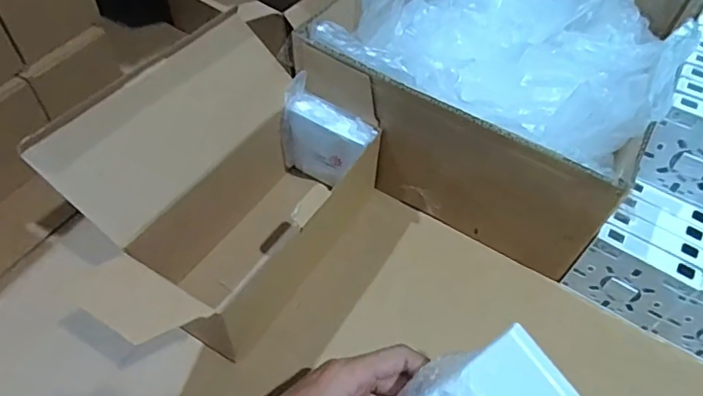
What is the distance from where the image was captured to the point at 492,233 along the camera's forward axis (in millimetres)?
490

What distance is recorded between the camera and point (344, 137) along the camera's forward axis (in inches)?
18.17

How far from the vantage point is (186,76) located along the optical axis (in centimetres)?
43.4

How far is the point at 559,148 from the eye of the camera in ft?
1.40

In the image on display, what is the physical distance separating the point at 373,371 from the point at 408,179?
0.21 meters

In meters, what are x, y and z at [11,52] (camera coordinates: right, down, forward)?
(-0.304, -0.132, 0.481)

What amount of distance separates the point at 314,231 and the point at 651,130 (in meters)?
0.31

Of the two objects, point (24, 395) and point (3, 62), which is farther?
point (3, 62)

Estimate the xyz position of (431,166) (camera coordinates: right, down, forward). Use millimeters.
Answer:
(75, -30, 467)

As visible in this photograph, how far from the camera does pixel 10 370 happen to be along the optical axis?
0.43m

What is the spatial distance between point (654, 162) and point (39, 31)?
57.1cm

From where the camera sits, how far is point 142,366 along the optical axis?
43.3 centimetres

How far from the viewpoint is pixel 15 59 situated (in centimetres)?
48.6

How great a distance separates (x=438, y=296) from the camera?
0.77 metres

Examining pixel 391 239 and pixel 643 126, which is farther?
pixel 391 239

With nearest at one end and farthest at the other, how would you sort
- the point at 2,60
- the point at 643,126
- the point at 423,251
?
the point at 643,126 → the point at 2,60 → the point at 423,251

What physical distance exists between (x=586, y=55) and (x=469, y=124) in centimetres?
16.0

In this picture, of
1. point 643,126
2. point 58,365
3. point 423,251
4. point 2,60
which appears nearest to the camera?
point 643,126

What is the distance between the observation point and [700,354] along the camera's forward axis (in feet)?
1.43

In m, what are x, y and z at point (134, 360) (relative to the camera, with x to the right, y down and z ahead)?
(-0.176, 0.133, 0.437)

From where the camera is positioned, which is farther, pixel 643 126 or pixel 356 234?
pixel 356 234

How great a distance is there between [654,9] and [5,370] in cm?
72.5

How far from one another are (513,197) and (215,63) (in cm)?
28.6
